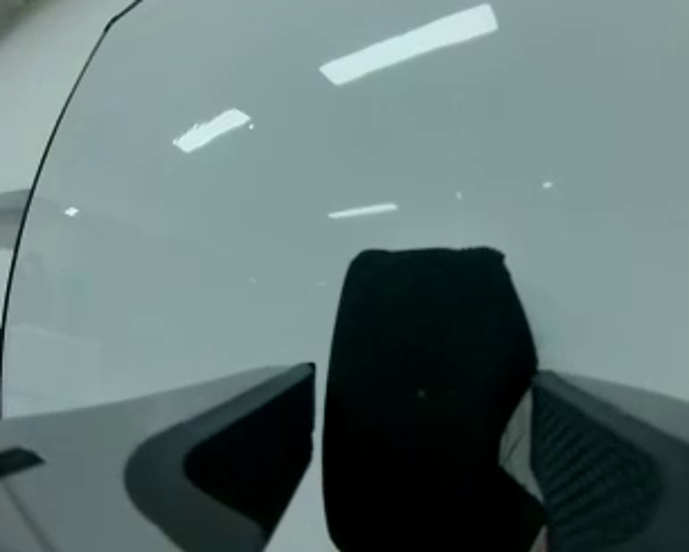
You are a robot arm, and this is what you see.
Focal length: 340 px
**the surface at (503, 201) vs the surface at (199, 343), which is further away
Format: JSON**
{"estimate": "surface at (199, 343)"}

**distance from camera to the surface at (618, 339)? (Unit: cm) Format: JSON**
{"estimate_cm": 9.9}

**Determine whether the surface at (487, 152) is positioned farther from the camera than the surface at (124, 147). Format: JSON**
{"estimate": false}

**camera to the surface at (460, 152) longer than camera to the surface at (350, 325)? Format: JSON**
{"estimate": true}

